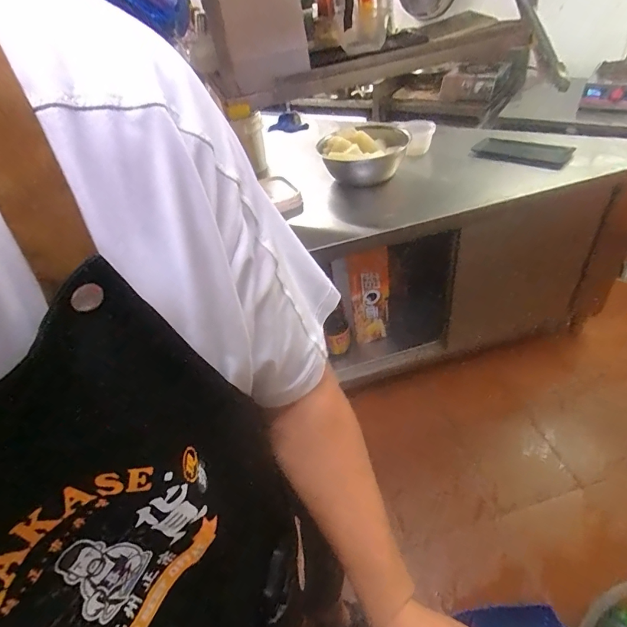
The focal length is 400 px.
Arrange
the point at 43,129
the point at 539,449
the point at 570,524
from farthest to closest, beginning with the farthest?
the point at 539,449
the point at 570,524
the point at 43,129

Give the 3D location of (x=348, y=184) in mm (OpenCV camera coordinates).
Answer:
(119, -444, 1384)

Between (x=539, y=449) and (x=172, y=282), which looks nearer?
(x=172, y=282)

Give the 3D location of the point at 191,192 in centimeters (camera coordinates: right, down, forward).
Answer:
(-6.2, -6.1, 20.4)

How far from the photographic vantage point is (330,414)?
15.03 inches

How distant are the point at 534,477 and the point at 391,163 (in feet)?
3.810

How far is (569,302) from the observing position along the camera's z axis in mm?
1453

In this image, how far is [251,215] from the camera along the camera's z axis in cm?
24.9

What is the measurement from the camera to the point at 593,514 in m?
1.279

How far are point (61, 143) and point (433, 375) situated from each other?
5.144 feet

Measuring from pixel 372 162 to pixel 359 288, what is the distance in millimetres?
425

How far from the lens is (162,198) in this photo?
0.200 m

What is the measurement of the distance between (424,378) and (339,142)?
0.931m

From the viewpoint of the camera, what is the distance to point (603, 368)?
163.9 cm

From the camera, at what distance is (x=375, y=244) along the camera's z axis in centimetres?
132.5

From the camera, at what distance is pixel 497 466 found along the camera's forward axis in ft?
4.555

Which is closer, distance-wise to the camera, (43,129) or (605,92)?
(43,129)

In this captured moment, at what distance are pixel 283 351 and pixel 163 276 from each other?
127 mm

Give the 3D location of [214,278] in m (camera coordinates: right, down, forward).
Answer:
(-0.056, -0.020, 0.229)

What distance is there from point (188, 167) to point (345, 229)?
3.253ft

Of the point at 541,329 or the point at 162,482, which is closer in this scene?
the point at 162,482

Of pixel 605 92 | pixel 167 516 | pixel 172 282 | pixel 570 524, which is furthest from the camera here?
pixel 605 92

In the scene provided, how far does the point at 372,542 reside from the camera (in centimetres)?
37.6
